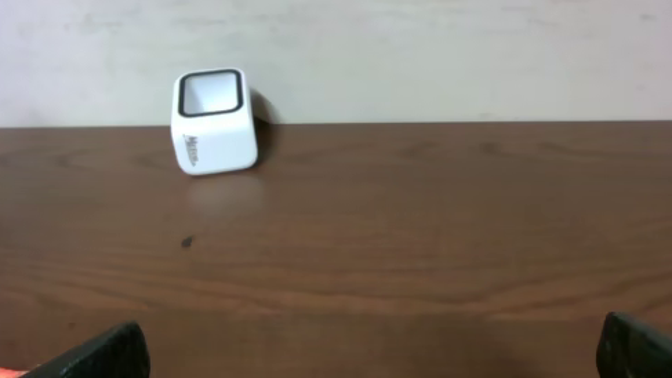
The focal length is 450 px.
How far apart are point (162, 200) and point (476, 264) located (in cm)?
32.2

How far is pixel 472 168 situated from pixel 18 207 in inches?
19.09

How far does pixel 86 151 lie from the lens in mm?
600

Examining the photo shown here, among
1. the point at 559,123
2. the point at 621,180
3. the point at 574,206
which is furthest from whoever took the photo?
the point at 559,123

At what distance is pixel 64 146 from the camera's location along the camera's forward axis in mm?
619

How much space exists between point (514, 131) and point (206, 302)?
1.374ft

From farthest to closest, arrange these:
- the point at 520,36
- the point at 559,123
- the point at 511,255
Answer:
the point at 559,123 > the point at 520,36 > the point at 511,255

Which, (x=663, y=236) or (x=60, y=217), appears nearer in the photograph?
(x=663, y=236)

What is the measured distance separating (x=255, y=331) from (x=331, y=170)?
0.762 feet

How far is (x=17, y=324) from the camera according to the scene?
34.0 cm

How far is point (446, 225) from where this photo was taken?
1.314 ft

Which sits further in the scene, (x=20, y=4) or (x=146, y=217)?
(x=20, y=4)

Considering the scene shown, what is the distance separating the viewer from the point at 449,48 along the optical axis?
54.4 centimetres

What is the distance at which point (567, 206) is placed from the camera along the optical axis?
41.0 centimetres

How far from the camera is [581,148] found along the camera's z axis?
505 millimetres

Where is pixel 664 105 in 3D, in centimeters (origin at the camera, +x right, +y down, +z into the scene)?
(41.6, -10.6, 53.8)

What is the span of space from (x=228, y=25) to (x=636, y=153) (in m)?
0.51

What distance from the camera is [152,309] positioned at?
34.1 cm

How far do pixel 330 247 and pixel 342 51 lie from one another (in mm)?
287

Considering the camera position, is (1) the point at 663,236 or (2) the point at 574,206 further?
(2) the point at 574,206

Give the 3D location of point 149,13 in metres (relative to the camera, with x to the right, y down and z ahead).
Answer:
(-0.235, -0.223, 0.583)

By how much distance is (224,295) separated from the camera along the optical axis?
1.140 feet

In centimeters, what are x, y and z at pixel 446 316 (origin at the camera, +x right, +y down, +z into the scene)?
(7.8, 9.0, 30.9)
